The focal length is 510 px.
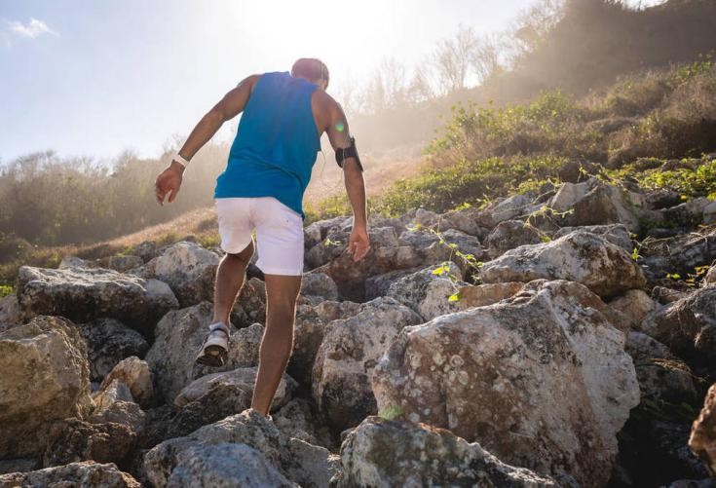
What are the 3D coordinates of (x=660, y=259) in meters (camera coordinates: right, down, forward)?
(2.68, 0.14, 4.48)

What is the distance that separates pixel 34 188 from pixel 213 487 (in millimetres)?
23205

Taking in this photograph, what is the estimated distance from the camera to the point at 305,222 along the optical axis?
10.6 meters

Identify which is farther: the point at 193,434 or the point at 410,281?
the point at 410,281

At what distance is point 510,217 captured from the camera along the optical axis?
21.5 ft

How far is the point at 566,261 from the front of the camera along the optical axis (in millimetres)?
3508

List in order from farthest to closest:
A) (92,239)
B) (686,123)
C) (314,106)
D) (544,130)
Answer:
1. (92,239)
2. (544,130)
3. (686,123)
4. (314,106)

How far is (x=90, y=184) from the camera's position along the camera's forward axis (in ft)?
72.9

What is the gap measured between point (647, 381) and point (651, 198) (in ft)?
14.4

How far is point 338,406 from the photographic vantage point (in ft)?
9.53

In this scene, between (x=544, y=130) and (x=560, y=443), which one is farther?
(x=544, y=130)

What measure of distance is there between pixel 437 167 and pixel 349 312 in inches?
436

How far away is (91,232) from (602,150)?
18.0 metres

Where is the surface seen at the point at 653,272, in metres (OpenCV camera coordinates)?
(2.55, 0.24, 4.38)

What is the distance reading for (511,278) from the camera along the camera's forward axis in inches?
140

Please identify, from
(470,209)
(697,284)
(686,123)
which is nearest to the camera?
(697,284)

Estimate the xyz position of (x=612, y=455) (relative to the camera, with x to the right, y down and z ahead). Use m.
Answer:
(1.03, 0.86, 2.05)

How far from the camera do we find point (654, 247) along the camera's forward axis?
15.6 feet

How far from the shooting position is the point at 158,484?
5.94 feet

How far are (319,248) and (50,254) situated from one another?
12.3m

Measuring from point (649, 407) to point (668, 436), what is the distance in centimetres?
26

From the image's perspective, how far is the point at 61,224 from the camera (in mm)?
19375

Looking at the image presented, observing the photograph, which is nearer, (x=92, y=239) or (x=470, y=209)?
(x=470, y=209)
